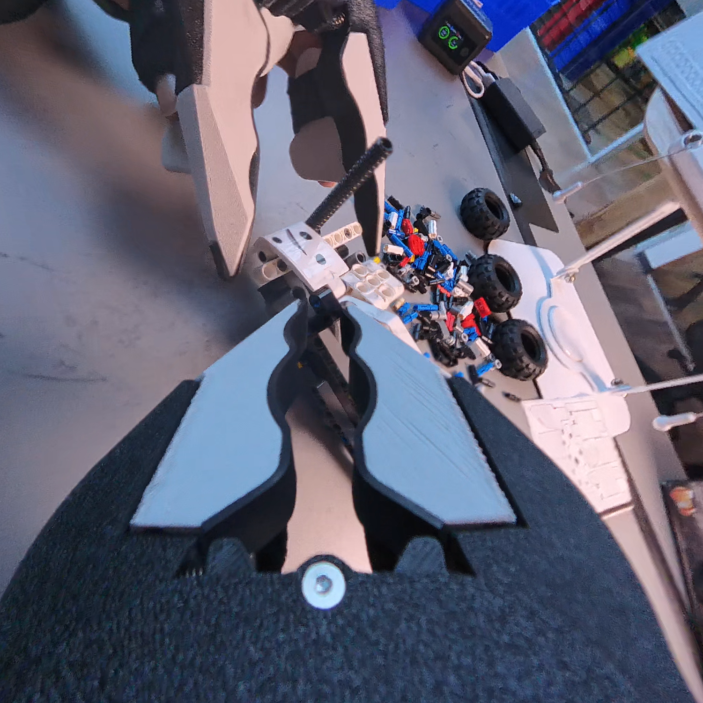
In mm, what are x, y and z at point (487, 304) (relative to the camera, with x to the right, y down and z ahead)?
(121, -44, 349)

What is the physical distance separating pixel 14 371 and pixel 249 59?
0.494 ft

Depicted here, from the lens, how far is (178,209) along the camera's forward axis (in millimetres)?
209

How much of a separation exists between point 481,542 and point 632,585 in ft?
0.069

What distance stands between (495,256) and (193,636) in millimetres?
367

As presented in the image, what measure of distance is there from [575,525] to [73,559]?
8.1 cm

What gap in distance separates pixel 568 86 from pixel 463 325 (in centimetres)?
512.1

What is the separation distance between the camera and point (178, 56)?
118mm

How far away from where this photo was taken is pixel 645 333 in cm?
276.6

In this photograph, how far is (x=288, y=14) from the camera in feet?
0.501

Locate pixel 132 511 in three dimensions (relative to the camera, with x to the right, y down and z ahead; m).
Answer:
(-0.038, 0.027, 0.063)

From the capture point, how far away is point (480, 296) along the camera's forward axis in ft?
1.141

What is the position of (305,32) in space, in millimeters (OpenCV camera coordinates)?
(-22, -150, 172)

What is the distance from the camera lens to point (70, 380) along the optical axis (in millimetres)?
154

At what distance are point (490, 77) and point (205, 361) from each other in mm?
600

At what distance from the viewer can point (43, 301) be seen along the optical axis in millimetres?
156

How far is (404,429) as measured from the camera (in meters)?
0.083

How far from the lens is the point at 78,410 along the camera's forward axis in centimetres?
15.2
